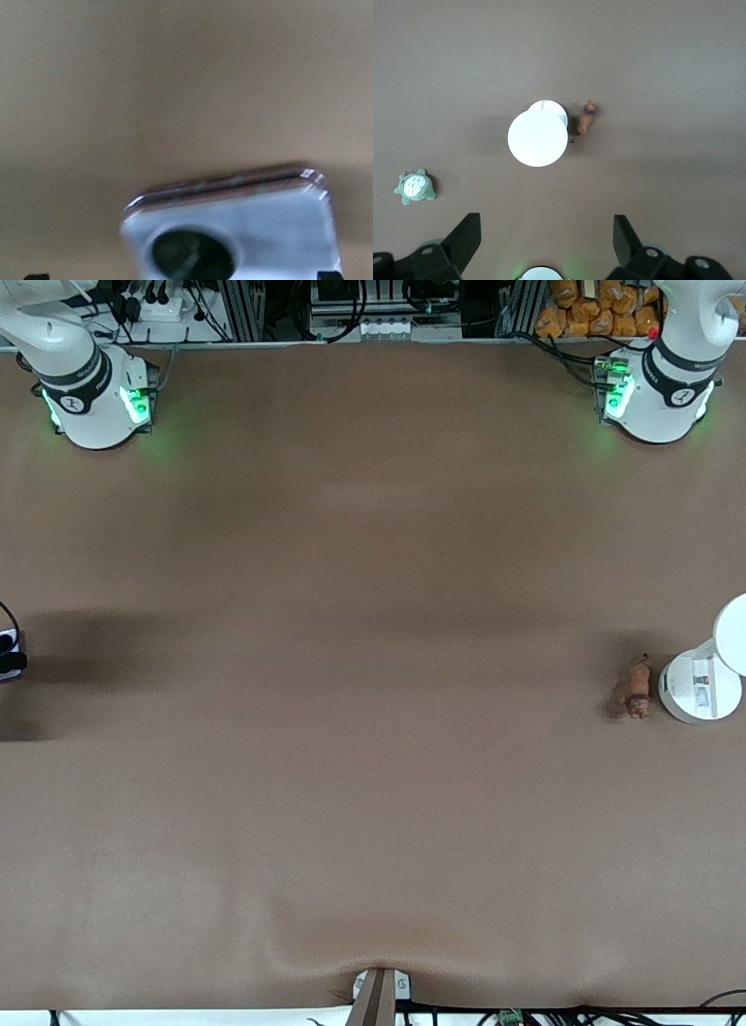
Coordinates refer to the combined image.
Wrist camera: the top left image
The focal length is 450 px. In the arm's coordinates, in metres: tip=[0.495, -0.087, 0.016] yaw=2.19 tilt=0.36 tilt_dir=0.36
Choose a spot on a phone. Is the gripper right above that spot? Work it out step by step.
Phone: at (235, 263)
Going straight down, the gripper lands at: (190, 250)
Gap right in the image ≈ 0.018 m
Gap up in the image ≈ -0.006 m
Image right, in the arm's axes = (cos(yaw), sin(yaw)) = (cos(2.19), sin(2.19)) = (-0.580, 0.814)
Image up, in the arm's axes = (-sin(yaw), cos(yaw)) = (-0.814, -0.580)
Move = gap right × image right + gap up × image up = 0.018 × (-0.580, 0.814) + (-0.006) × (-0.814, -0.580) = (-0.006, 0.018) m
New position = tip + move = (0.495, -0.087) + (-0.006, 0.018) = (0.489, -0.069) m
Length of the move = √((-0.006)² + 0.018²) = 0.019 m
Lined up (within 0.02 m)? 0.019 < 0.02, so yes
